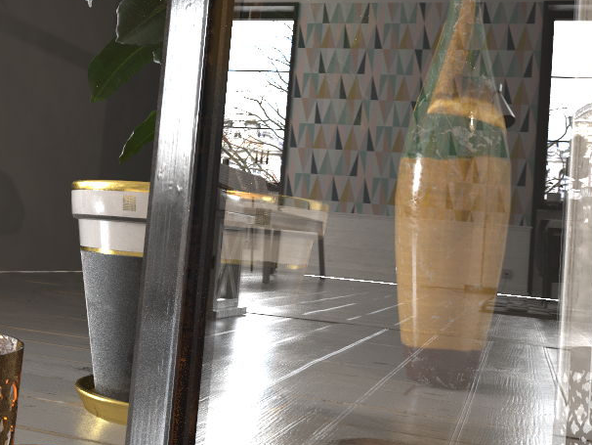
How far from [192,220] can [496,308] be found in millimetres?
278

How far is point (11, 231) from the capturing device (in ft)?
13.1

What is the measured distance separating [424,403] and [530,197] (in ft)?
0.32

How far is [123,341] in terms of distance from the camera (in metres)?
1.07

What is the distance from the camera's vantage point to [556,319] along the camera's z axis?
308 mm

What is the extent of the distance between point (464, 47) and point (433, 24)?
0.03m

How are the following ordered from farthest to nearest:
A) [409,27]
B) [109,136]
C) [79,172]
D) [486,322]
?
[109,136], [79,172], [409,27], [486,322]

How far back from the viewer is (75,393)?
1.22 meters

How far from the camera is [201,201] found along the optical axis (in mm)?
571

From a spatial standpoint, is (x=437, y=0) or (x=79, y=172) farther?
(x=79, y=172)

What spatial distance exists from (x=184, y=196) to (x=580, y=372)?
0.34m

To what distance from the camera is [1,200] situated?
3.88m

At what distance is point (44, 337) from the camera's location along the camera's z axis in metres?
1.78

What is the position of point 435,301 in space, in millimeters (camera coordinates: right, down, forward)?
(57, 32, 363)

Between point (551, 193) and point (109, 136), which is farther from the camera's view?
point (109, 136)

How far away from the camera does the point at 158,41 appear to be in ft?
3.42

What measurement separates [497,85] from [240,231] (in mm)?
221

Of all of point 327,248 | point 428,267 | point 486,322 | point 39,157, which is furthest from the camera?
point 39,157

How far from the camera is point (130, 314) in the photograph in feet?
3.46

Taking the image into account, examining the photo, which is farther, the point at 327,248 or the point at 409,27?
the point at 327,248

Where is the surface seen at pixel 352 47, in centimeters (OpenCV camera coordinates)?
(3, -9, 43)

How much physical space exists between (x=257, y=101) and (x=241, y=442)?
199 millimetres

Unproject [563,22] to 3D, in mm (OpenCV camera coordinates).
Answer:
(95, -72, 314)
